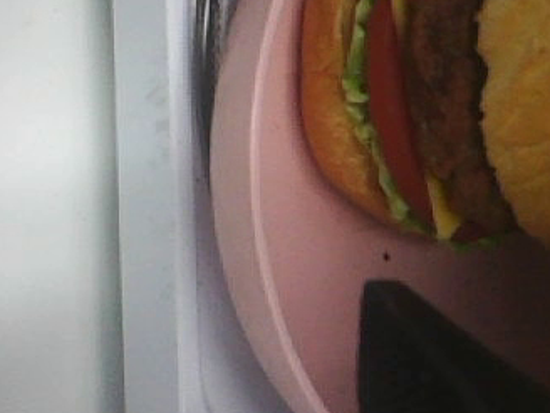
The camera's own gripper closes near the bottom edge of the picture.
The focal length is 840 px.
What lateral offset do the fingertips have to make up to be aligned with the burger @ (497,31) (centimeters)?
7.6 cm right
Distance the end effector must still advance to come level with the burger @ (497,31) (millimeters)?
95 mm
